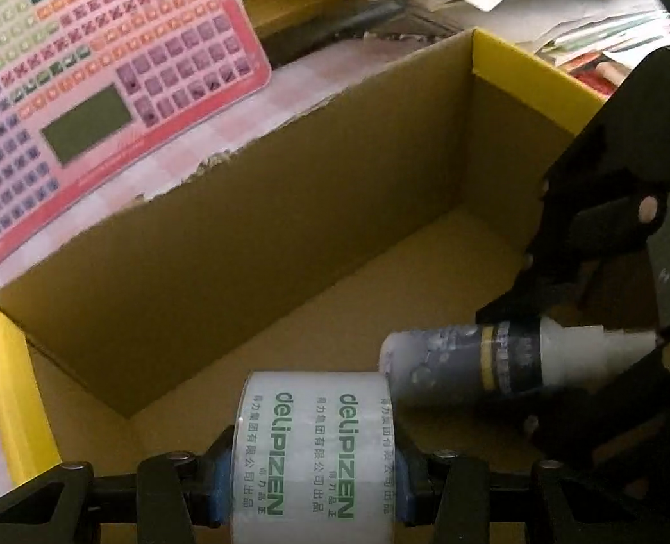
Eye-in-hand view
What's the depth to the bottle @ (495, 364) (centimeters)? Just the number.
16.9
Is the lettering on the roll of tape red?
No, the large lettering on the roll is green.
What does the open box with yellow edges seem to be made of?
Brown cardboard
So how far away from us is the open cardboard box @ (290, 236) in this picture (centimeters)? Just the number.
21.4
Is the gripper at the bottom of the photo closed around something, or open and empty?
It is closed around a roll of tape.
